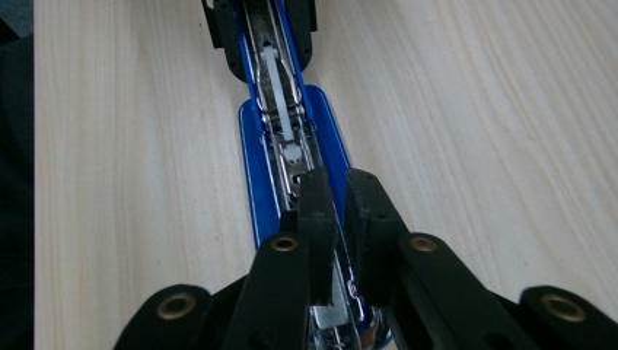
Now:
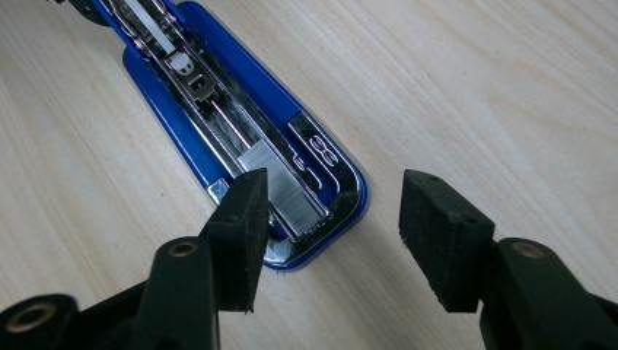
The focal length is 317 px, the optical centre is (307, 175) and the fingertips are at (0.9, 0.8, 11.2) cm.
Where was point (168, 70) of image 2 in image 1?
[278, 153]
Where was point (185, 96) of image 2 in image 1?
[282, 179]
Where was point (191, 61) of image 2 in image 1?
[301, 157]
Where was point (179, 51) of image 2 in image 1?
[295, 143]
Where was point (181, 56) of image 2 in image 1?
[295, 148]
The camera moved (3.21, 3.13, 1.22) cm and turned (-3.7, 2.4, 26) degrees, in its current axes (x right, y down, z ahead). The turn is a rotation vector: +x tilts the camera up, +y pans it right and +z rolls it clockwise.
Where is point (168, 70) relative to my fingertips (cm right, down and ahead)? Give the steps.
Same point in image 1: (278, 153)
Lens distortion: small
With the camera's turn undone = (278, 153) rotated by (3.7, -2.4, -26) degrees = (253, 151)
Disparity in x = 253 - 168 = 85 px
Pixels from centre = 253 - 307 = -54 px
Depth = (focal length * move right - pixels from centre * move ahead) / disparity = (317 * 3.21 - (-54) * 1.22) / 85 = (1017.57 - (-65.88)) / 85 = 1083.45 / 85 = 12.7 cm
Right of the camera = (x - centre x) * depth / focal length = (168 - 307) * 12.7 / 317 = -5.6 cm
Down from the camera = (y - centre y) * depth / focal length = (70 - 175) * 12.7 / 317 = -4.2 cm
Offset = (right, down, depth) - fingertips = (-5.6, -4.2, 12.7) - (0.9, 0.8, 11.2) = (-6.5, -5.0, 1.5) cm
If I closed now, would that point be between the fingertips? no
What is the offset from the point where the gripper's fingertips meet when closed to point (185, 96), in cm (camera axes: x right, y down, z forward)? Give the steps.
Same point in image 1: (282, 179)
Lens distortion: small
With the camera's turn undone = (282, 179) rotated by (3.7, -2.4, -26) degrees = (269, 173)
Disparity in x = 269 - 185 = 84 px
Pixels from centre = 269 - 307 = -38 px
Depth = (focal length * move right - pixels from centre * move ahead) / disparity = (317 * 3.21 - (-38) * 1.22) / 84 = (1017.57 - (-46.36)) / 84 = 1063.93 / 84 = 12.7 cm
Right of the camera = (x - centre x) * depth / focal length = (185 - 307) * 12.7 / 317 = -4.9 cm
Down from the camera = (y - centre y) * depth / focal length = (96 - 175) * 12.7 / 317 = -3.2 cm
Offset = (right, down, depth) - fingertips = (-4.9, -3.2, 12.7) - (0.9, 0.8, 11.2) = (-5.8, -4.0, 1.5) cm
If I closed now, would that point be between the fingertips? no
